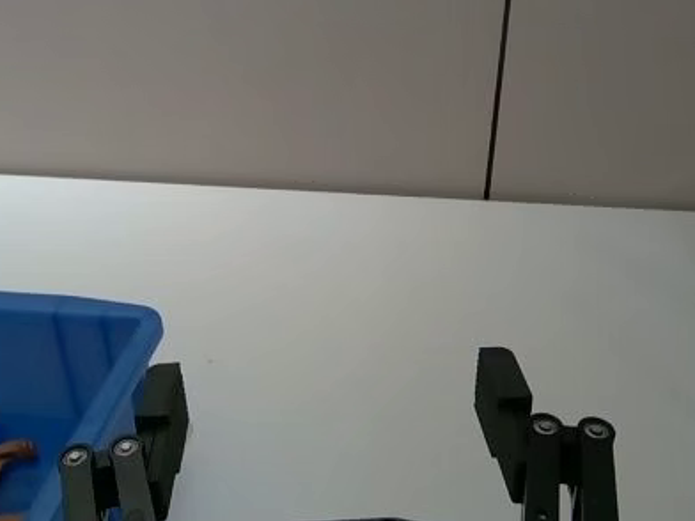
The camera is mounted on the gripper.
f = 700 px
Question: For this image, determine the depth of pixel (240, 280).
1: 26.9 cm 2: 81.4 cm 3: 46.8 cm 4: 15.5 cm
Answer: 3

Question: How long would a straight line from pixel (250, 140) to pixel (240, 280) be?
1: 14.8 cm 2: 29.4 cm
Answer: 1

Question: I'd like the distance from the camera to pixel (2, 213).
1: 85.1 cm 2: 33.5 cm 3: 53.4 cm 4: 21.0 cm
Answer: 3

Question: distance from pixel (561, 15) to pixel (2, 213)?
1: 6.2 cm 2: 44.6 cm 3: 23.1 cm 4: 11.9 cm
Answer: 2

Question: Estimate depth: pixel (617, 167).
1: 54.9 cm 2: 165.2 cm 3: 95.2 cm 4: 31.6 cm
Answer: 1

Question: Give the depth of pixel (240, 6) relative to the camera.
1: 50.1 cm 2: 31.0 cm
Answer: 1

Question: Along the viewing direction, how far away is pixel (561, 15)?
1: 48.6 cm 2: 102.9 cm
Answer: 1

